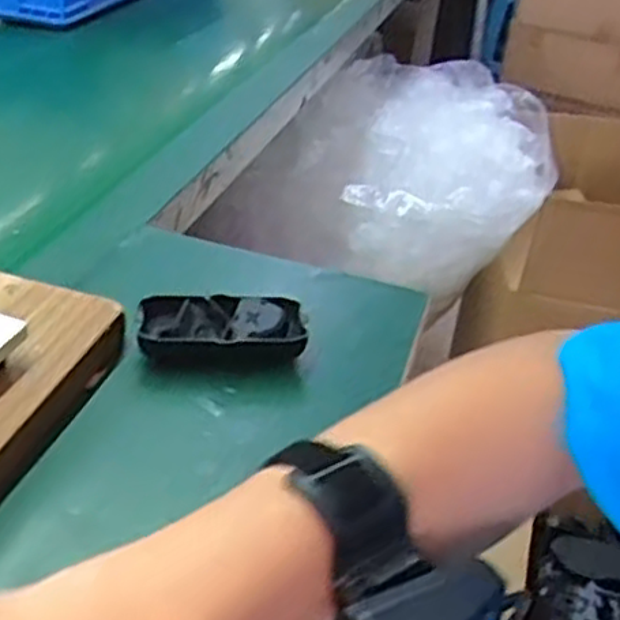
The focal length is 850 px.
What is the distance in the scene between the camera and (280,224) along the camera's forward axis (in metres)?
1.412

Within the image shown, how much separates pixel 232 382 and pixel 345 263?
2.969 ft

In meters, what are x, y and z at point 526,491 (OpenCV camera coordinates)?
(0.088, 0.073, 0.352)

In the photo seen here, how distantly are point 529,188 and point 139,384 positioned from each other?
105.6cm

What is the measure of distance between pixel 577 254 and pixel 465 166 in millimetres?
239

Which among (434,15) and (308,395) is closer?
(308,395)

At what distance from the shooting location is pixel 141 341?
533 mm

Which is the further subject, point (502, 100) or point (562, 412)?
point (502, 100)

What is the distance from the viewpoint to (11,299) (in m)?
0.551

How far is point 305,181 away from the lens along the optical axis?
136.7cm

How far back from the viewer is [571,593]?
91.9 cm

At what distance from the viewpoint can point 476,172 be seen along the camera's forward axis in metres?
1.438

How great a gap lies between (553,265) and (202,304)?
92.8cm

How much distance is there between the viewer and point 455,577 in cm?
30.9

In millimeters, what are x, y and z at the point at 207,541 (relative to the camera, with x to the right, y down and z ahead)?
(-35, 79, 294)

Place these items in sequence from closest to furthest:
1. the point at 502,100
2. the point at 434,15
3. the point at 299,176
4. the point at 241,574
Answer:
the point at 241,574 < the point at 299,176 < the point at 502,100 < the point at 434,15

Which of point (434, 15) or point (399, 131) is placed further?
point (434, 15)

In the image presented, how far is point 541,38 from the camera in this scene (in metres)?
2.565

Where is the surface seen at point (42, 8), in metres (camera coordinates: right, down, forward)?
(-0.371, -0.418, 1.153)

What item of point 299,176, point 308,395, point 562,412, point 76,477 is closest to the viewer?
point 562,412

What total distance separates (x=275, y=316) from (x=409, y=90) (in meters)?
1.157

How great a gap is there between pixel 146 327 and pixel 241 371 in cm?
6.9

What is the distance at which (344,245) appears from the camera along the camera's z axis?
140.6 centimetres
